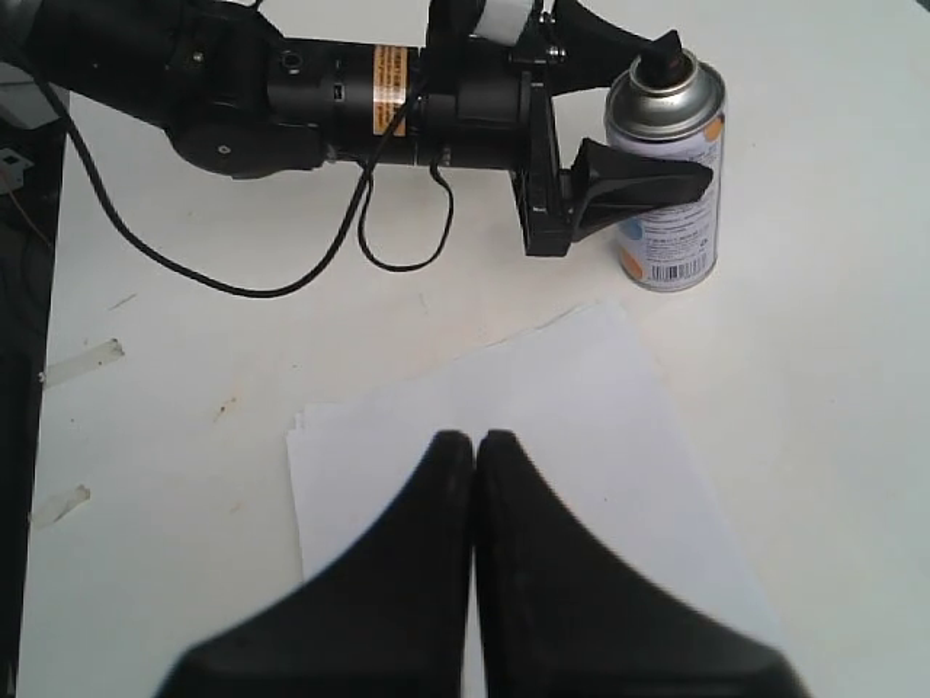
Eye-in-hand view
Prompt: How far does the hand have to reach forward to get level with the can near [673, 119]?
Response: 24.8 cm

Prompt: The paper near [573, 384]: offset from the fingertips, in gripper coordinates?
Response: 6.6 cm to the right, 11.0 cm down and 28.1 cm forward

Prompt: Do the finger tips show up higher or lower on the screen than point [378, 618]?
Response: higher

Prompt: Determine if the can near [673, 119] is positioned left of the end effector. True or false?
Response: false

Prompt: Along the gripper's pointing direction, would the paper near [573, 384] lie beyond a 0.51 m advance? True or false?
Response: false

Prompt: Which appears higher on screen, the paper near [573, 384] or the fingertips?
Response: the paper near [573, 384]

